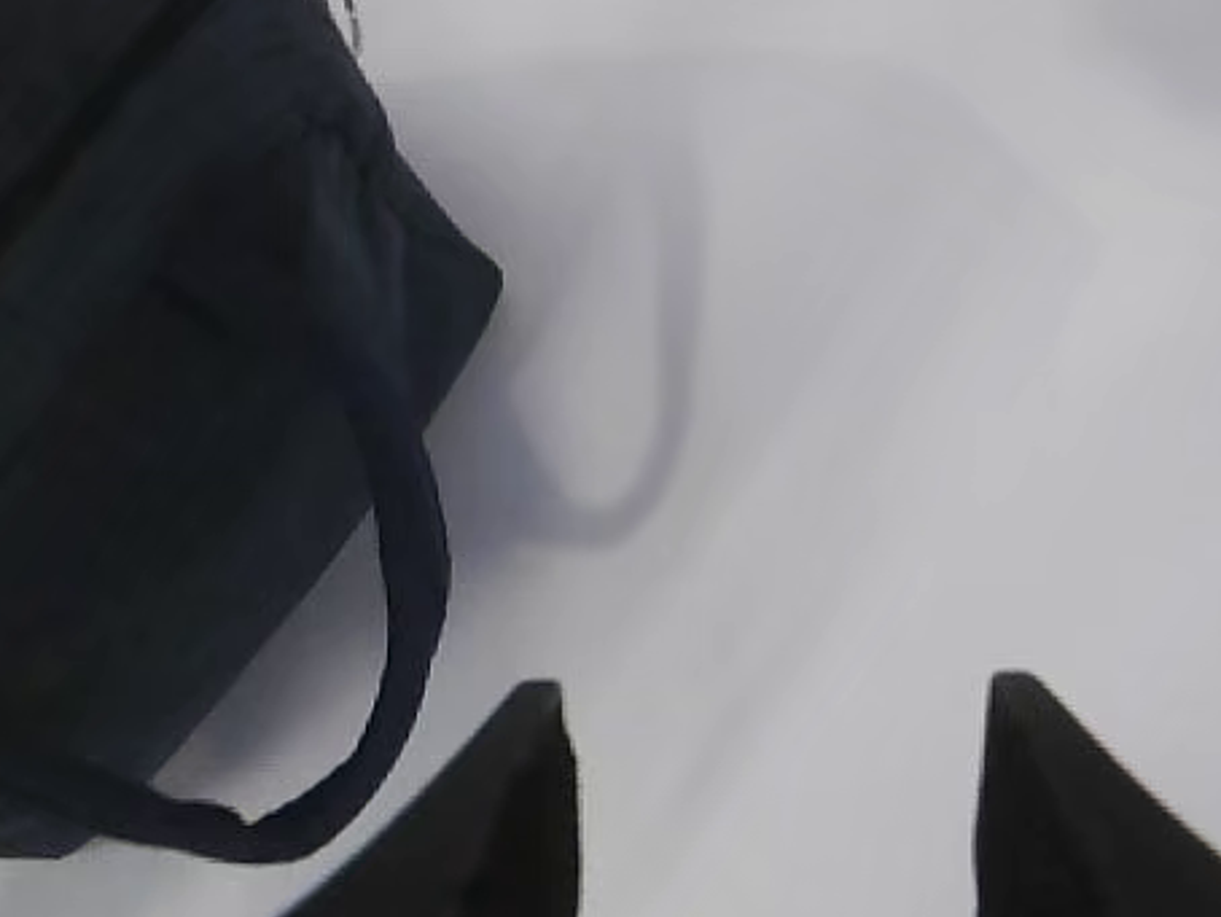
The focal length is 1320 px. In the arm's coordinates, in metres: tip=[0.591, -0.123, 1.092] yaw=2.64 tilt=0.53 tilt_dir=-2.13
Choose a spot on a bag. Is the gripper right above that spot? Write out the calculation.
Bag: pixel (133, 353)
Where the gripper would land: (716, 669)
Offset right in the image ≈ -0.126 m
Offset up in the image ≈ 0.072 m
Image right, in the arm's axes = (cos(yaw), sin(yaw)) = (cos(2.64), sin(2.64)) = (-0.877, 0.481)
Image up, in the arm's axes = (-sin(yaw), cos(yaw)) = (-0.481, -0.877)
Move = offset right * image right + offset up * image up = -0.126 * (-0.877, 0.481) + 0.072 * (-0.481, -0.877) = (0.076, -0.124) m
Goal = tip + move = (0.591, -0.123) + (0.076, -0.124) = (0.667, -0.247) m
Distance to move = sqrt(0.076^2 + (-0.124)^2) = 0.145 m
Lined up (within 0.02 m)? 0.145 >= 0.02, so no
